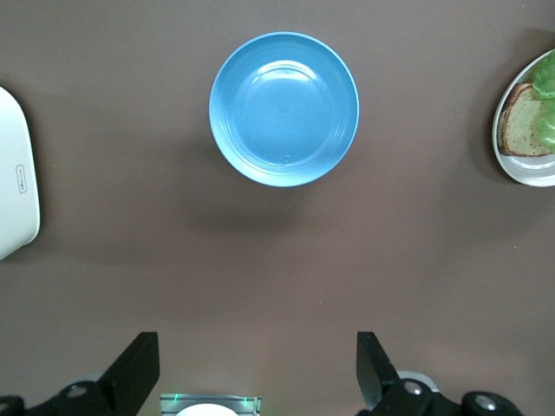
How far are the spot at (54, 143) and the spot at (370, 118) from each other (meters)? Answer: 0.45 meters
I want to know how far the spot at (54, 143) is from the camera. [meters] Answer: 0.46 meters
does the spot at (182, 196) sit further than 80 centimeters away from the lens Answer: no
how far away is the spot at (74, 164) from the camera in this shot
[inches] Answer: 19 inches
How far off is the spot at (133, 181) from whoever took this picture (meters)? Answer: 0.49 meters
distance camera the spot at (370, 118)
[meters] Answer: 0.48 meters
